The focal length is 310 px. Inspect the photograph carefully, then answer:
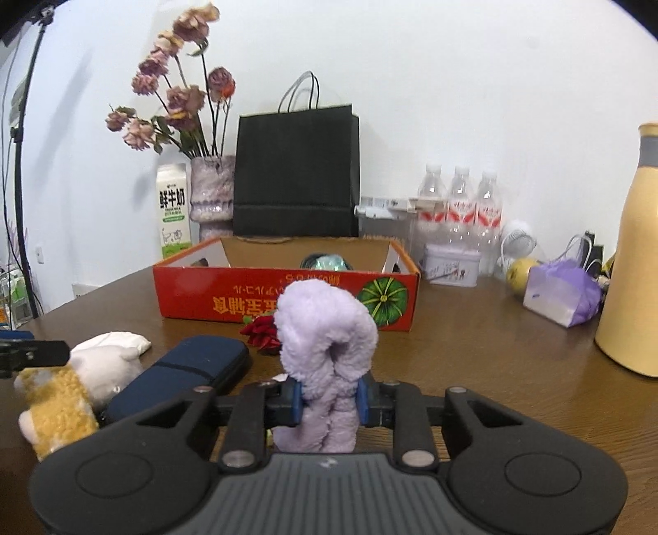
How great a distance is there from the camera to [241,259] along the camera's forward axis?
56.5cm

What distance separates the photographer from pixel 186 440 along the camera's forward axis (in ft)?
0.20

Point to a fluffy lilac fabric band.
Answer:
(327, 329)

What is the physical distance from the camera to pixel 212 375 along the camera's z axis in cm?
21.6

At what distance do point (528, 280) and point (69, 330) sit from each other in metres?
0.70

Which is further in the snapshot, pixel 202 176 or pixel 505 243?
pixel 202 176

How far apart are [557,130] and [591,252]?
29.2 centimetres

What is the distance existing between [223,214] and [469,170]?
1.736 feet

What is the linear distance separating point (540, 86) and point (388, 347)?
2.307 ft

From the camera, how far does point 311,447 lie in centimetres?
11.6

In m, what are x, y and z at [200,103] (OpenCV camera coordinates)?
(-0.261, -0.388, 0.483)

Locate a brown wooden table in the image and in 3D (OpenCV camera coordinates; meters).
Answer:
[494, 362], at (0.171, 0.069, 0.281)

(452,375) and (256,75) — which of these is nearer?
(452,375)

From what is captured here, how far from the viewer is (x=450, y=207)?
56.2 centimetres

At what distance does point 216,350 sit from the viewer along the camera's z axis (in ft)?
0.82

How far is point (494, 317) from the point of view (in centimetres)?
39.2

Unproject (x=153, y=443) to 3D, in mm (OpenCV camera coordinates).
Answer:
(-40, 33, 54)

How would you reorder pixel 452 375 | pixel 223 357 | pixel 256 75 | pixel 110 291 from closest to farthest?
pixel 223 357, pixel 452 375, pixel 110 291, pixel 256 75

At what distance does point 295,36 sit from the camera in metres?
0.54
